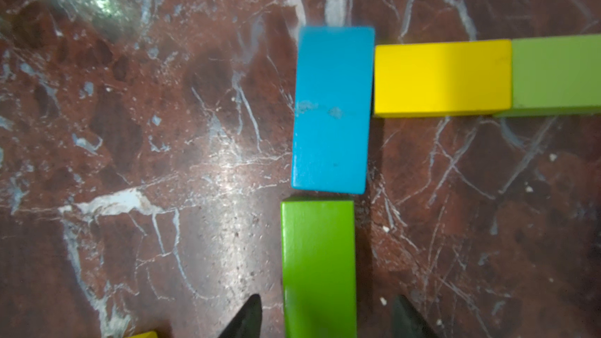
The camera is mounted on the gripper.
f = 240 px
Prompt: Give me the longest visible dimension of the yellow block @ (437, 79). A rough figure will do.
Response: approx. 2 inches

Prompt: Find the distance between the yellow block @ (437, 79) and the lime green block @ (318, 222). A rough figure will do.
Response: approx. 3 inches

